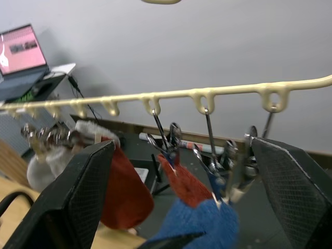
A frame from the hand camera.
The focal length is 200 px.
Between the spot at (85, 183) and the laptop screen at (18, 49), the one that lies farther from the camera is the laptop screen at (18, 49).
The spot at (286, 229) has a depth from the camera of 7.1 cm.
Of the two, the spot at (28, 91) and the spot at (319, 219), the one nearest the camera is the spot at (319, 219).
